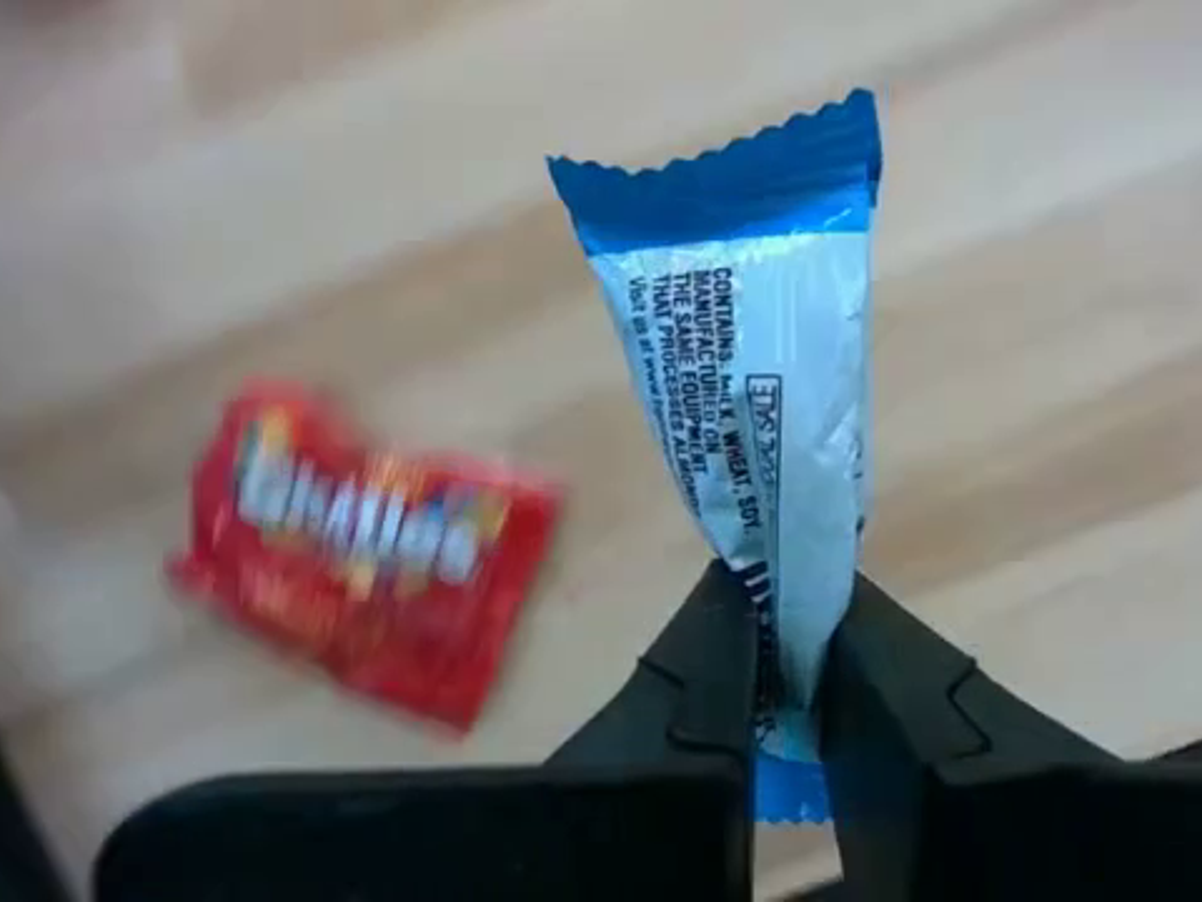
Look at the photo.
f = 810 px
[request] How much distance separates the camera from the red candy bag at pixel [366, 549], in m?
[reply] Approx. 0.189 m
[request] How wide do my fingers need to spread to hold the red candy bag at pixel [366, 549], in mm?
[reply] Approx. 55 mm
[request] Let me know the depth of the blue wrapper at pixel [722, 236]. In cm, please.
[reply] Approx. 8.0 cm
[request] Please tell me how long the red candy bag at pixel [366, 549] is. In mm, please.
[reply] Approx. 80 mm
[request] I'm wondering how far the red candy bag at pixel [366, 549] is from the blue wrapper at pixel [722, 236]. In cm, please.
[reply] Approx. 14.3 cm
